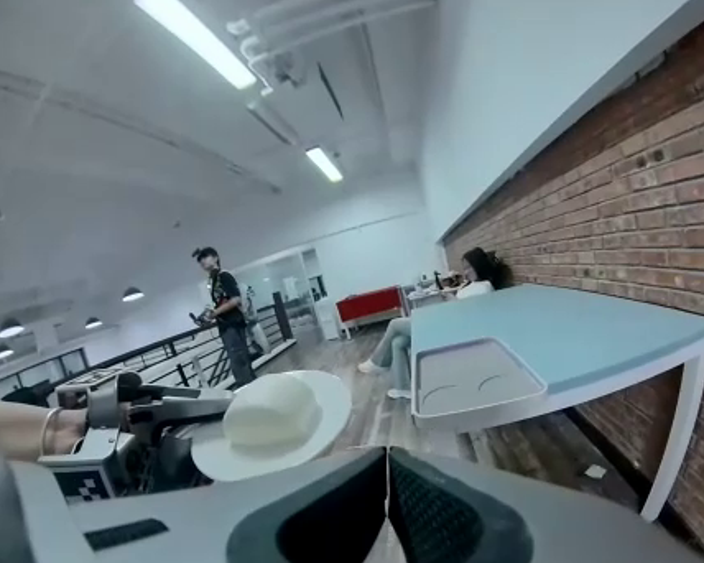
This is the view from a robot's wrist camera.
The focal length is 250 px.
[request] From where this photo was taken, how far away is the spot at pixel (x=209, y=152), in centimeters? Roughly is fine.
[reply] It's roughly 335 cm from the lens.
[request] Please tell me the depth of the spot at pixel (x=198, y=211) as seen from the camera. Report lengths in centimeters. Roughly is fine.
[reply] Approximately 523 cm.
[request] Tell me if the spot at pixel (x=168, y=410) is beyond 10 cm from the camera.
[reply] Yep
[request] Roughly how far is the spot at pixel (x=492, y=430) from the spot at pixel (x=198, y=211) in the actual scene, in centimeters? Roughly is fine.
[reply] My estimate is 636 cm.
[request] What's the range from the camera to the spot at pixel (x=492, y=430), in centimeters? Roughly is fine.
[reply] I'd say 112 cm.
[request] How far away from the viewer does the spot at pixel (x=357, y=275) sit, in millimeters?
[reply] That's 5062 mm.
